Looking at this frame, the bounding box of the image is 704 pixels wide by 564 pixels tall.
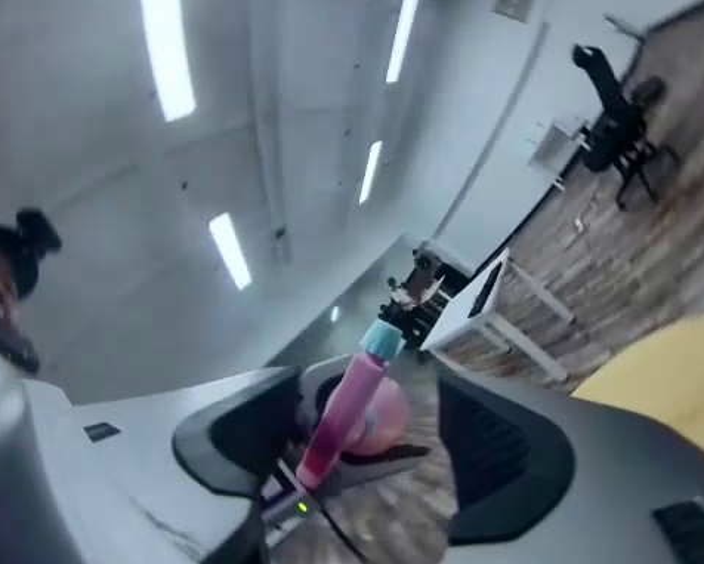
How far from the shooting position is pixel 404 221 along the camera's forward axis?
627.1 centimetres

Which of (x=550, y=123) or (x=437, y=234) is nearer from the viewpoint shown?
(x=550, y=123)

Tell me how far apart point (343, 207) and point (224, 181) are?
2.957m

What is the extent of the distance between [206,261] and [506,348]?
14.155ft

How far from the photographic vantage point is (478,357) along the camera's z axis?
276.1cm

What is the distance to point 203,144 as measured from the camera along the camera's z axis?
211.3 centimetres

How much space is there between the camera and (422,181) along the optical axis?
507.2 centimetres

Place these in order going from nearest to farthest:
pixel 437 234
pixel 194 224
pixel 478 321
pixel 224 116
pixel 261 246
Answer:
1. pixel 478 321
2. pixel 224 116
3. pixel 194 224
4. pixel 261 246
5. pixel 437 234

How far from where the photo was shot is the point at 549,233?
105.43 inches

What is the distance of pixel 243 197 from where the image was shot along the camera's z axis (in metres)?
3.064

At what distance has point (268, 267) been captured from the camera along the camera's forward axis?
4537mm

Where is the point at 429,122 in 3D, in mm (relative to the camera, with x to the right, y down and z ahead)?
(1681, -3467, 3960)

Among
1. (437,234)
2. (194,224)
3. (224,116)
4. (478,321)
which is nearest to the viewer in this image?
(478,321)

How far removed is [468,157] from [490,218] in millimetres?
1513

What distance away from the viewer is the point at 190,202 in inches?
96.70

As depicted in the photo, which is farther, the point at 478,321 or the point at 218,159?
the point at 218,159

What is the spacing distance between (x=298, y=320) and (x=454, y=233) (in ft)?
14.580

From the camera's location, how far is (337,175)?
424.6 centimetres

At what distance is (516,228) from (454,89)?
3.301 meters

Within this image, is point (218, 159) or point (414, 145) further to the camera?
point (414, 145)

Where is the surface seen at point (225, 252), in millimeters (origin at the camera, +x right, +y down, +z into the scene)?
(-1522, -330, 2475)

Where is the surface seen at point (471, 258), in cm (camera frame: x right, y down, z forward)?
(324.9, -60.2, 557.8)

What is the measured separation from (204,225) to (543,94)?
5.980 meters
